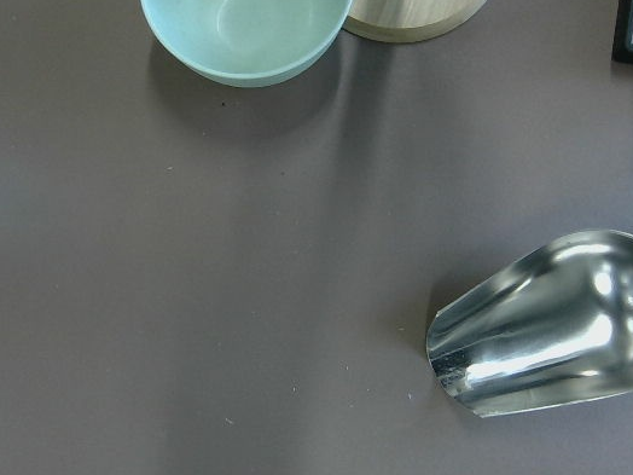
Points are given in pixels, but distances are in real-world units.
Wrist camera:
* **Distance (point (18, 382), point (411, 169)):** 30.1 cm.
* **point (615, 9) range from camera:** 40.1 cm.
* **camera-to-point (18, 382) distance:** 36.7 cm.
* **point (324, 449) depth (from camera):** 36.0 cm.
* **depth to point (62, 316):** 37.3 cm.
* **point (35, 267) z distance from camera:** 37.8 cm.
* **point (411, 169) depth estimate:** 38.6 cm.
